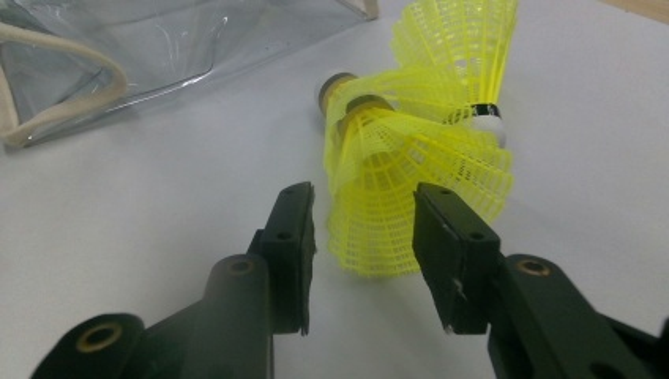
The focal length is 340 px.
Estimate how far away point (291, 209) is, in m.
0.09
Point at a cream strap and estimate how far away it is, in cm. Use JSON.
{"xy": [57, 112], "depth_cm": 18.2}
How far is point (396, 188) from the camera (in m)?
0.12
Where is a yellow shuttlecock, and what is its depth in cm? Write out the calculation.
Pixel: (452, 33)
Opposite edges: (399, 62), (504, 72)
Size in the image = sqrt((504 - 399)^2 + (72 - 62)^2) = 105 px
Physical size ≈ 5.1 cm
Distance from the camera = focal length * physical size / size in the image = 340 * 5.1 / 105 = 16.5 cm
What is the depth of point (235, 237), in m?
0.15
